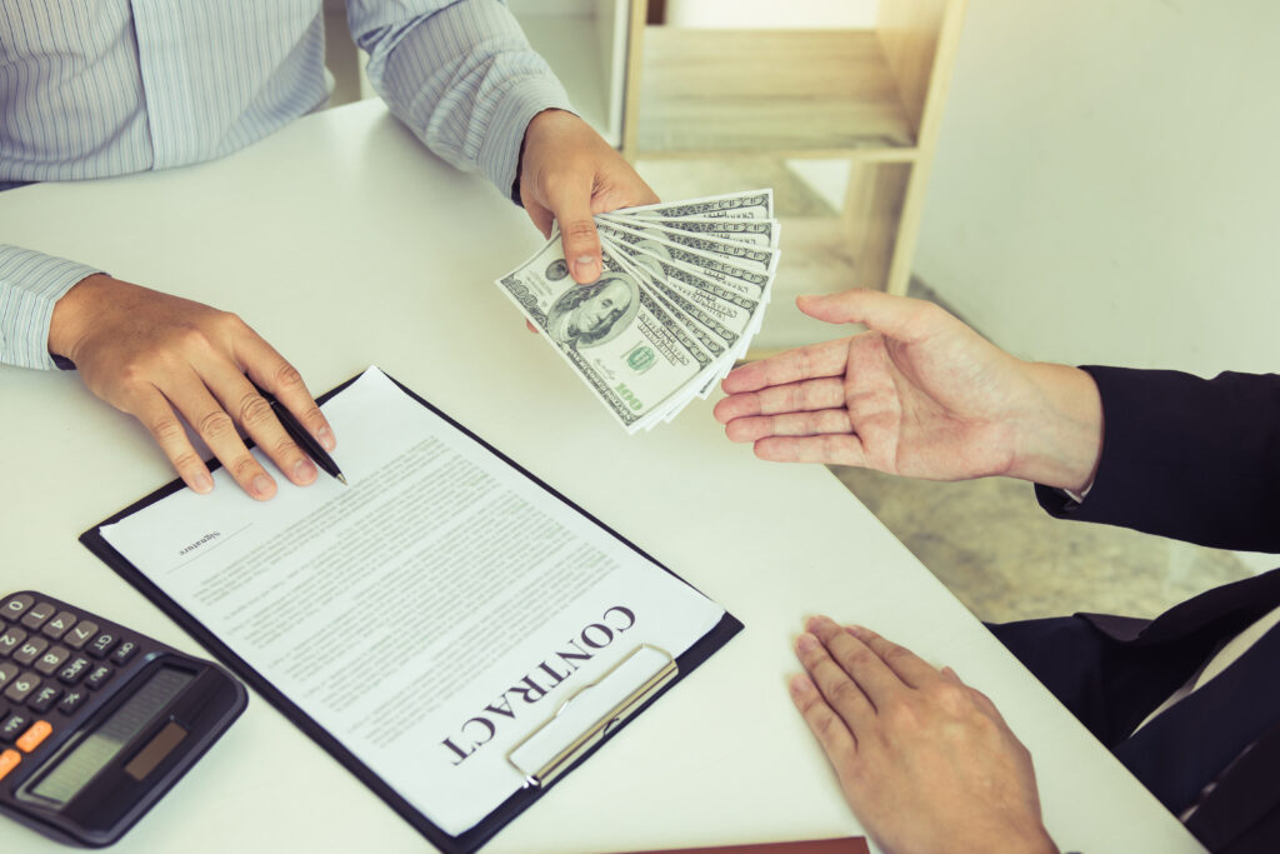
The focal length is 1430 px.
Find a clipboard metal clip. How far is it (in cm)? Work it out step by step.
Position in the image: (596, 724)
Edge pixels: (520, 774), (670, 653)
Size in the image = sqrt((670 - 520)^2 + (774 - 653)^2) = 193 px
Physical size: about 10.1 cm
Distance from the camera = focal length * physical size / size in the image = 1430 * 10.1 / 193 = 74.8 cm
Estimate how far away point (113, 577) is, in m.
0.807
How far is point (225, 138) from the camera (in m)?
1.133
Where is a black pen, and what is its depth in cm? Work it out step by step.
Position in the image: (303, 435)
Edge pixels: (251, 380), (345, 484)
Size in the image = sqrt((345 - 251)^2 + (484 - 380)^2) = 140 px
Physical size: about 8.5 cm
Distance from the camera = focal length * physical size / size in the image = 1430 * 8.5 / 140 = 86.8 cm
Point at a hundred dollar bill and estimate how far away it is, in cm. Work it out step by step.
Position in the image: (609, 333)
Edge pixels: (523, 264), (681, 391)
Size in the image = sqrt((681 - 523)^2 + (391 - 264)^2) = 203 px
Physical size: about 13.4 cm
Distance from the camera = focal length * physical size / size in the image = 1430 * 13.4 / 203 = 94.4 cm
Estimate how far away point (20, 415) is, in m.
0.896
